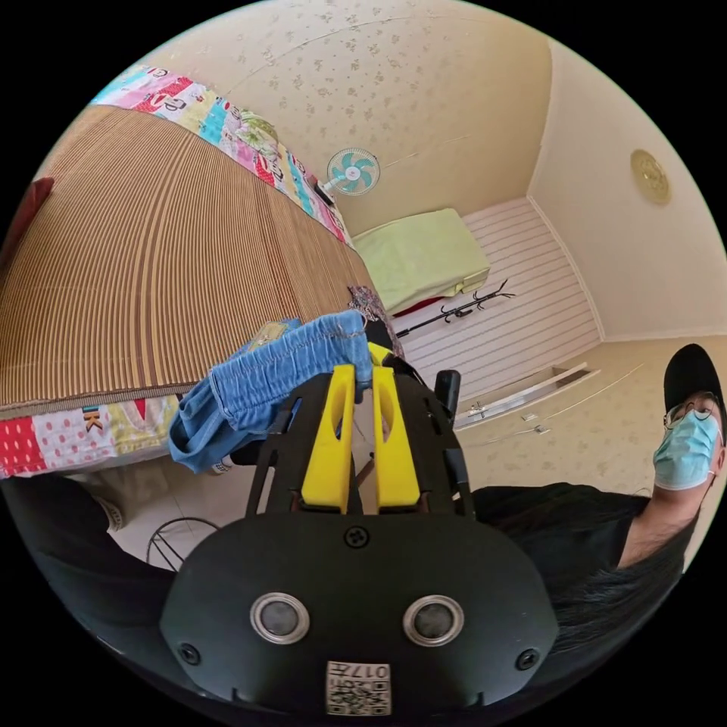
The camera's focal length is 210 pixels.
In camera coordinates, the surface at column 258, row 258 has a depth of 39.7 cm.
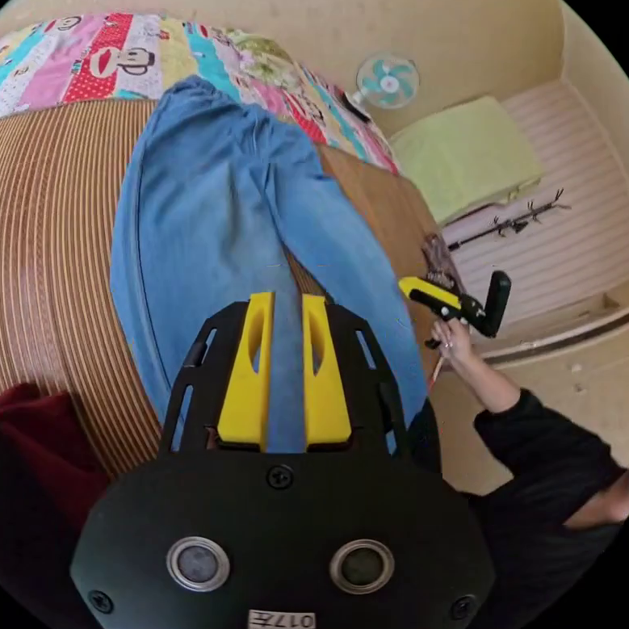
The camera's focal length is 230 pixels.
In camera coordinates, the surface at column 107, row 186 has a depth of 17.4 cm.
